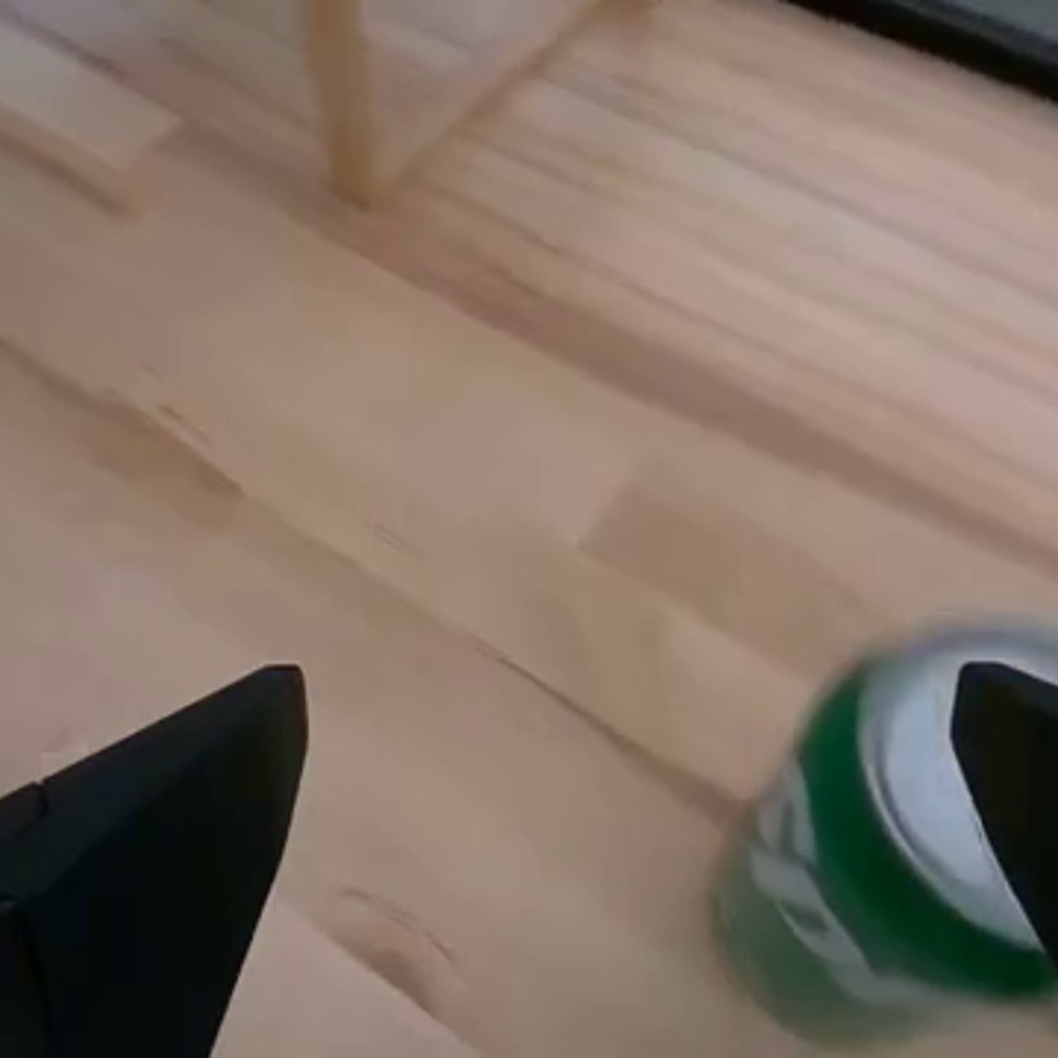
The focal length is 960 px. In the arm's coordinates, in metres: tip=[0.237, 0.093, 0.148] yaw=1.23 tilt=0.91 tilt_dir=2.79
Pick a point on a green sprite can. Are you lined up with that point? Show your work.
Green sprite can: pixel (874, 936)
Where the gripper would land if lowered straight down: (580, 937)
Offset right in the picture ~ 0.046 m
Offset up in the picture ~ -0.015 m
Picture right, in the arm's axes = (cos(yaw), sin(yaw)) = (cos(1.23), sin(1.23)) = (0.334, 0.942)
Picture up, in the arm's axes = (-sin(yaw), cos(yaw)) = (-0.942, 0.334)
Move = offset right * picture right + offset up * picture up = 0.046 * (0.334, 0.942) + (-0.015) * (-0.942, 0.334) = (0.029, 0.038) m
New position = tip + move = (0.237, 0.093) + (0.029, 0.038) = (0.266, 0.131) m
Length of the move = sqrt(0.029**2 + 0.038**2) = 0.048 m
Lined up (within 0.02 m)? 0.048 >= 0.02, so no
